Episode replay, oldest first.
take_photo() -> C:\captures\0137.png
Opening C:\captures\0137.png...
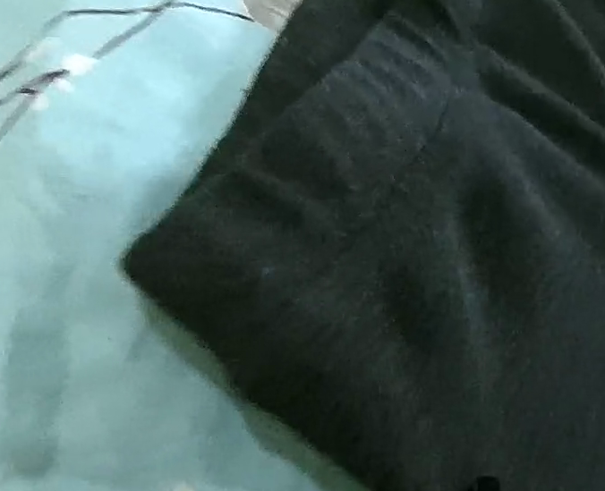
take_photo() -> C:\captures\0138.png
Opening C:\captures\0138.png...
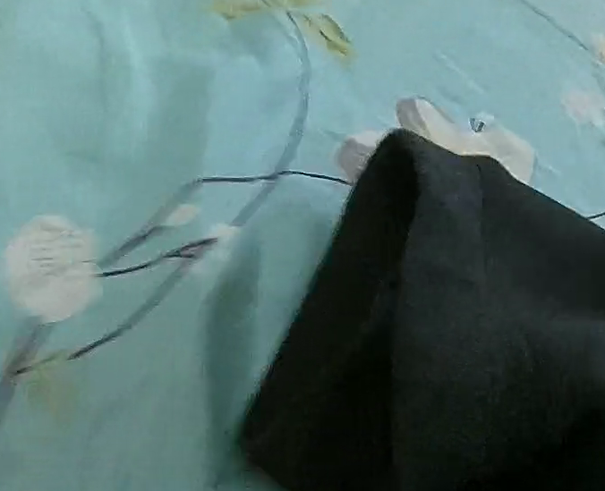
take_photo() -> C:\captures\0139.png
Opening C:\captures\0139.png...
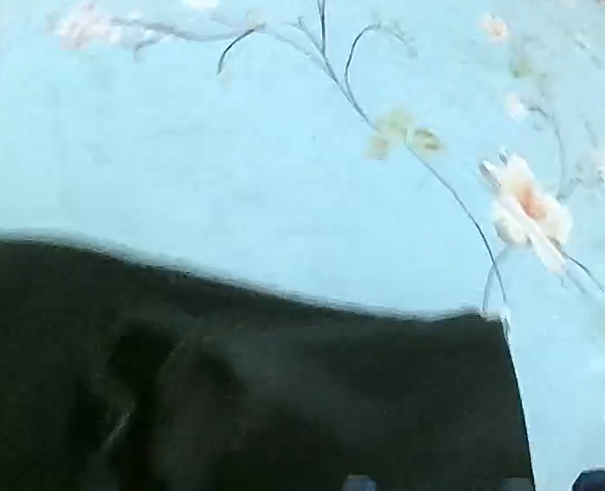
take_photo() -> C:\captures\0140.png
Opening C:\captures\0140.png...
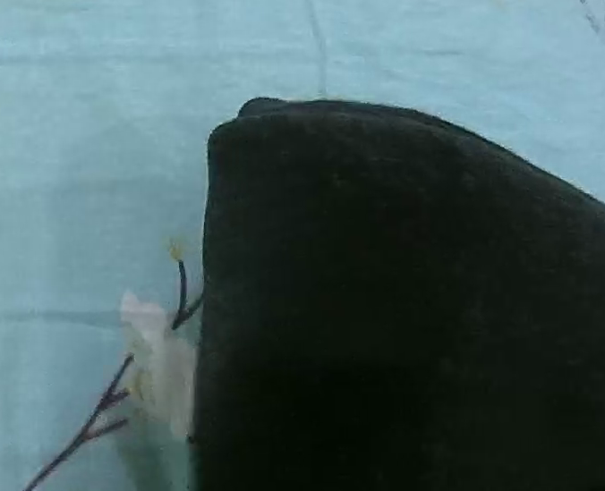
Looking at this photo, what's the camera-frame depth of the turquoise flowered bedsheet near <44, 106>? approx. 5.4 inches
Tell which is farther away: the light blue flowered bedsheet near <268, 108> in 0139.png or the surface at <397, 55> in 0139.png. the surface at <397, 55> in 0139.png
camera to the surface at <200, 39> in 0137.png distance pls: approx. 6.7 inches
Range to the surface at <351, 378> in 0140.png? approx. 3.9 inches
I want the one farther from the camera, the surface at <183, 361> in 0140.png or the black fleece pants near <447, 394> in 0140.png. the surface at <183, 361> in 0140.png
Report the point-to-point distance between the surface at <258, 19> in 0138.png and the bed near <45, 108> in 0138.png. approx. 4.1 inches
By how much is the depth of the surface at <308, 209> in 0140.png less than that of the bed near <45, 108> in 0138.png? 2.9 inches
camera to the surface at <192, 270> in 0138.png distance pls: approx. 6.8 inches
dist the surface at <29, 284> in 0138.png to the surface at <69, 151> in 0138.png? approx. 2.0 inches
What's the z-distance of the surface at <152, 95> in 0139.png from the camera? approx. 10.5 inches
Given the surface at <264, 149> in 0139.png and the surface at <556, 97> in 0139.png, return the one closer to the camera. the surface at <264, 149> in 0139.png
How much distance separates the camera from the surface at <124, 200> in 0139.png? approx. 9.2 inches
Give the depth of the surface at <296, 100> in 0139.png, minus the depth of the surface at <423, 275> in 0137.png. 7.2 inches
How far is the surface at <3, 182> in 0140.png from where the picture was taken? approx. 4.9 inches
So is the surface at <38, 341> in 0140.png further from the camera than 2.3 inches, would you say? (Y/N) Y
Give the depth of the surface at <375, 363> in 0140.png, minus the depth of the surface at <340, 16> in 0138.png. -6.2 inches
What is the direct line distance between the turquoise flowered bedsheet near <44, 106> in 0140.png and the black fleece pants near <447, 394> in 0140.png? approx. 4.9 inches
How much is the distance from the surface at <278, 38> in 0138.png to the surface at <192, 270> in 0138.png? approx. 4.7 inches
